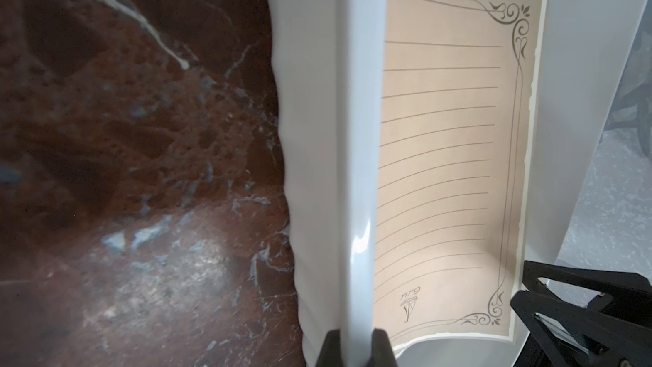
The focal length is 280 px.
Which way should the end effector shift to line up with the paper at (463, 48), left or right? Right.
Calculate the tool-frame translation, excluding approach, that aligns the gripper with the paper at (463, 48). Right: 6.0cm and up: 8.2cm.
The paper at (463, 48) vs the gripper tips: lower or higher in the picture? Higher.
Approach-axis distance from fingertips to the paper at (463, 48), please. 11.3cm.
